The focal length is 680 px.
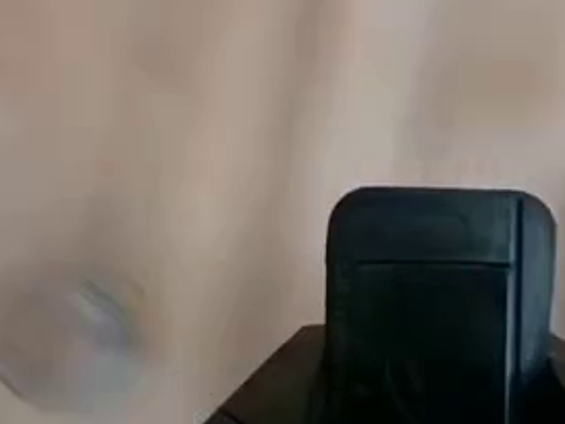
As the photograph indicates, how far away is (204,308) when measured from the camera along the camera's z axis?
258 mm

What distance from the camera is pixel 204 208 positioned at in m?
0.26

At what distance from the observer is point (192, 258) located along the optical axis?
260 millimetres

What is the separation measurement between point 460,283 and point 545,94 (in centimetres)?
20.3

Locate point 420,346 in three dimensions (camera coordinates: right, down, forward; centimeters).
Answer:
(1.8, 1.7, 8.4)

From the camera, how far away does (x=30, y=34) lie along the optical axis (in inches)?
10.76

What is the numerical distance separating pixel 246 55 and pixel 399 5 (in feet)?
0.21

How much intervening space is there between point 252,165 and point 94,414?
4.31 inches

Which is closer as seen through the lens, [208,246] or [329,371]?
[329,371]

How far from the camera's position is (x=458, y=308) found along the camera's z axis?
0.272 feet

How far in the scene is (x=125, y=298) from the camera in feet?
0.85

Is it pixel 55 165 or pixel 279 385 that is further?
pixel 55 165

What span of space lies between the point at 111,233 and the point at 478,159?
14.4 centimetres

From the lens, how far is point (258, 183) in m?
0.26

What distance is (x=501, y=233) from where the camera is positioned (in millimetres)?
84

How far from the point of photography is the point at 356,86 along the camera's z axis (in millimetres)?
264

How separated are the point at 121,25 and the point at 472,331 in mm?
225

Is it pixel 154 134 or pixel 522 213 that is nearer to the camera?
pixel 522 213

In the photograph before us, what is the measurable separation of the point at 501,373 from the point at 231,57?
0.21m

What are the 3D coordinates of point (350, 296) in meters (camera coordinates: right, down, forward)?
(0.009, 0.011, 0.088)

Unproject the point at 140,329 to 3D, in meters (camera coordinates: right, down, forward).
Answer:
(-0.052, 0.044, 0.258)
